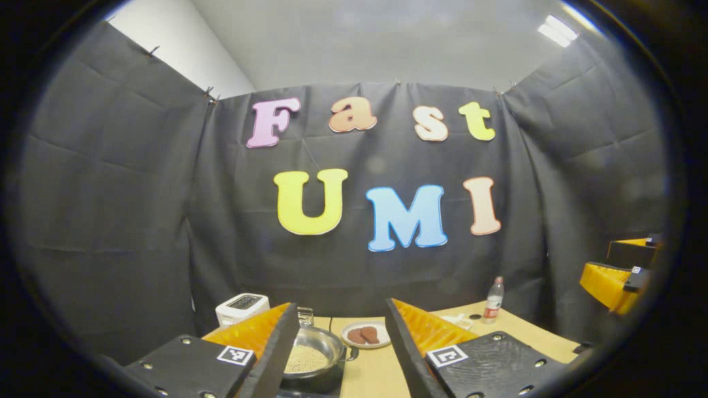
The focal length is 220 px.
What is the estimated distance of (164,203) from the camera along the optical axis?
30.13 inches

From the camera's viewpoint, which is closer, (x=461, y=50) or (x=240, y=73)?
(x=461, y=50)

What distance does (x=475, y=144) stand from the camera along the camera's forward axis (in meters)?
1.065

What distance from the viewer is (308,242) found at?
3.143 ft

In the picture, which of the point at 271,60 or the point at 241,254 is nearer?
the point at 241,254

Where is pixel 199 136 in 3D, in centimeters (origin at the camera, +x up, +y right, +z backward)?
(43.4, -95.0, -104.5)

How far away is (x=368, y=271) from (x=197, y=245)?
2.902ft

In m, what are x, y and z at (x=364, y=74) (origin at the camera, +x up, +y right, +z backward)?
(1.691, 0.149, -2.224)

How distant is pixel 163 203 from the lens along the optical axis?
0.760 m

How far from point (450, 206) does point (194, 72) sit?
228.9 cm

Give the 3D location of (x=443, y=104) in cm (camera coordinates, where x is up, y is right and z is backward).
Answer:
(63.3, 54.4, -111.0)

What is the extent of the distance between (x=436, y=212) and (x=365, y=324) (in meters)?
0.663

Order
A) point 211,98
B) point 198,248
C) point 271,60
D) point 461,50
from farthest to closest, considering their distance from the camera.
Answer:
1. point 271,60
2. point 461,50
3. point 211,98
4. point 198,248

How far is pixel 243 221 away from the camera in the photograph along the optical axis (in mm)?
959

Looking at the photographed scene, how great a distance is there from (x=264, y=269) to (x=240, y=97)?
118.3cm

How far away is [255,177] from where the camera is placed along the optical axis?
1.004 meters

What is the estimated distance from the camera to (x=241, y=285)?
2.961 ft

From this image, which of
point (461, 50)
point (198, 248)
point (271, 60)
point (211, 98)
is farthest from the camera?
point (271, 60)

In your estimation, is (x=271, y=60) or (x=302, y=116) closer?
(x=302, y=116)

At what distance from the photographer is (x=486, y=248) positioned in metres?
0.969

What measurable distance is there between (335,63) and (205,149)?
75.52 inches

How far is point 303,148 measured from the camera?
3.417ft

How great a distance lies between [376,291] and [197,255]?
92.9 centimetres
